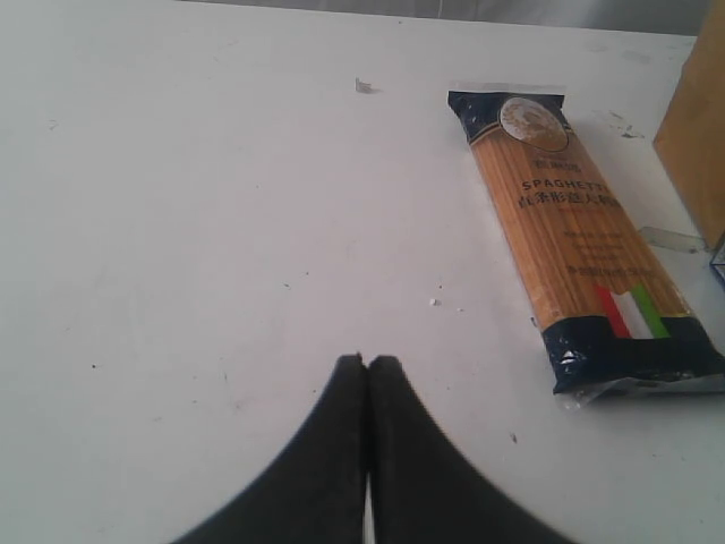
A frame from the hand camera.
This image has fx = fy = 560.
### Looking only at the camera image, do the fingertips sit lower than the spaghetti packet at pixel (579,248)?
yes

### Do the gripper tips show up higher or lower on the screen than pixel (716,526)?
higher

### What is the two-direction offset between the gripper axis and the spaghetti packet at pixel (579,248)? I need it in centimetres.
13.6 to the right; 5.3 down

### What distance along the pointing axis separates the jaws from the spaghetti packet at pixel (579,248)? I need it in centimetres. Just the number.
22.9

